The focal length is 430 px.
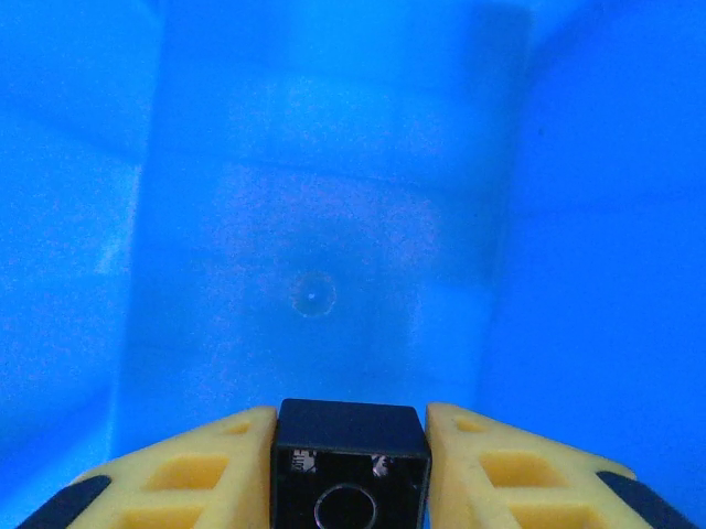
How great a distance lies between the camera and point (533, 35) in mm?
147

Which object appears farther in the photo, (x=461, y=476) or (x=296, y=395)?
(x=296, y=395)

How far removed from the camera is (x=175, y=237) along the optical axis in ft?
0.476

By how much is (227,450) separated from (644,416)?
0.250 ft

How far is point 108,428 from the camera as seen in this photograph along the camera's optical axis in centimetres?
14.6

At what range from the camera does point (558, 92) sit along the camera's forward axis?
13.1 cm

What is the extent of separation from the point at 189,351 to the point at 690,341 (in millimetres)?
135

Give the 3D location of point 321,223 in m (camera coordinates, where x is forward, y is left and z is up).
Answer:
(0.147, 0.009, 0.015)

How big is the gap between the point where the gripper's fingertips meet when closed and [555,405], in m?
0.055

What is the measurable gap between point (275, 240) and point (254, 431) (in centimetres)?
8.0

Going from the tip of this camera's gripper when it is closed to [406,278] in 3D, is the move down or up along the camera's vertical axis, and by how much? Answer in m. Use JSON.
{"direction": "up", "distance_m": 0.031}

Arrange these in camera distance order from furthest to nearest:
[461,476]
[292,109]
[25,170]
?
[292,109], [25,170], [461,476]

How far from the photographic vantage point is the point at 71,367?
0.394 ft

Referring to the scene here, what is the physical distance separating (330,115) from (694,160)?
3.98 inches

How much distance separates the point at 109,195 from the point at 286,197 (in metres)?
0.054

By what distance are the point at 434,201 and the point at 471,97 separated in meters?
0.038

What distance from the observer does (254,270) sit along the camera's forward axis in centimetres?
14.7

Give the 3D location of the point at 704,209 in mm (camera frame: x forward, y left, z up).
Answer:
(74, -62, 10)

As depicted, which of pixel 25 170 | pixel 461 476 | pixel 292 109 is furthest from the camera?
pixel 292 109

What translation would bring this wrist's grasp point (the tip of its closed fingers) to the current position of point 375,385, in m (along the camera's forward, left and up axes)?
(0.058, -0.009, -0.006)

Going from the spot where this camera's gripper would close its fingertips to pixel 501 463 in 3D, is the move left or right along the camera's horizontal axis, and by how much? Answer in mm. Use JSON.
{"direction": "right", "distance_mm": 25}

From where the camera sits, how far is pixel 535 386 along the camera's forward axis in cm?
12.0

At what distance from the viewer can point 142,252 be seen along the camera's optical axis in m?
0.145

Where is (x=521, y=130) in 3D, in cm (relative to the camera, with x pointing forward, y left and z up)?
(14.8, -6.0, 4.7)

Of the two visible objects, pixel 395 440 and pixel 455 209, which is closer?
pixel 395 440

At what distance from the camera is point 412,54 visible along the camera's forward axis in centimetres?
14.6
